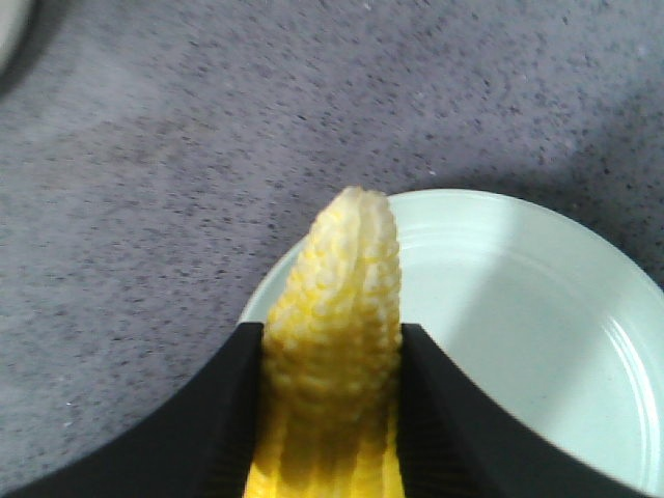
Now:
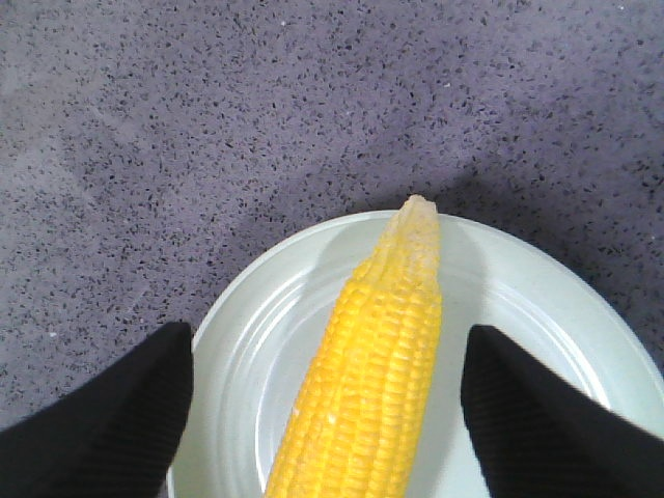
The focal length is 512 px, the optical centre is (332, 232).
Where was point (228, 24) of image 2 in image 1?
[313, 4]
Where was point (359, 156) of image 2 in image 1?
[428, 136]
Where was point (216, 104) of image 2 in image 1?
[293, 77]
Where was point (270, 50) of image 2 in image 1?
[351, 31]
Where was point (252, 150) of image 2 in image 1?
[323, 124]
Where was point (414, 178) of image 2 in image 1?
[481, 162]
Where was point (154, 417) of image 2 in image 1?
on the gripper
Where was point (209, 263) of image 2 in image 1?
[270, 226]
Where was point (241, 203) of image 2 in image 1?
[307, 173]
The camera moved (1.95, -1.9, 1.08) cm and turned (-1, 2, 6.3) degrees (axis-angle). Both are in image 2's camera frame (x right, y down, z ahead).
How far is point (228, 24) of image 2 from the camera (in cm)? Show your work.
Match in image 1: (313, 4)
Lens distortion: small
With the camera's turn undone = (313, 4) rotated by (1, -2, -6.3) degrees = (269, -3)
Disparity in x = 269 - 228 = 41 px
Pixels from centre = 269 - 332 = -63 px
Depth = (focal length * move right - pixels from centre * move ahead) / disparity = (512 * 1.95 - (-63) * 1.08) / 41 = (998.4 - (-68.04)) / 41 = 1066.44 / 41 = 26.0 cm
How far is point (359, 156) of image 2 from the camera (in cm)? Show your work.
Match in image 1: (428, 136)
Lens distortion: small
With the camera's turn undone = (428, 136) rotated by (1, -2, -6.3) degrees = (398, 118)
Disparity in x = 398 - 359 = 39 px
Pixels from centre = 398 - 332 = 66 px
Depth = (focal length * move right - pixels from centre * move ahead) / disparity = (512 * 1.95 - 66 * 1.08) / 39 = (998.4 - 71.28) / 39 = 927.12 / 39 = 23.8 cm
